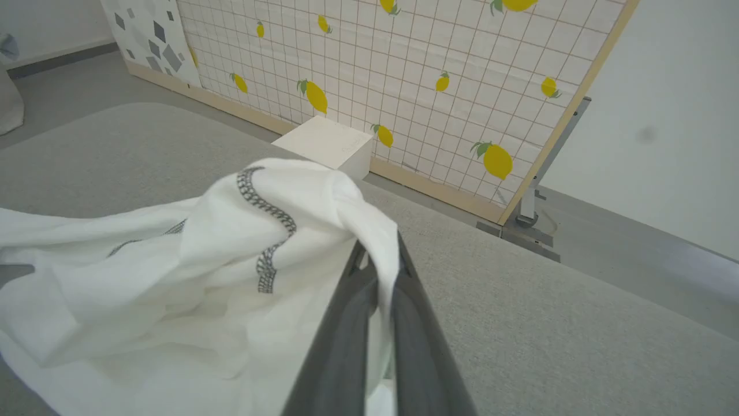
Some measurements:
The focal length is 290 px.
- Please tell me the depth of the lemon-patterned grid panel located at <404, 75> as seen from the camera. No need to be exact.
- 29in
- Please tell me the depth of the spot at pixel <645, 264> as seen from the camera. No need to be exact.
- 33in
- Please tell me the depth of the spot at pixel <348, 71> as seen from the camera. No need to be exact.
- 32in
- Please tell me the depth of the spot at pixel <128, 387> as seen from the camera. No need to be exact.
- 7in
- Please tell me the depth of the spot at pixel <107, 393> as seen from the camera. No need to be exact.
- 7in
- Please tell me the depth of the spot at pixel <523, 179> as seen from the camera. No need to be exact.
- 30in
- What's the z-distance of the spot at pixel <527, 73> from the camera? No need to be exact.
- 24in
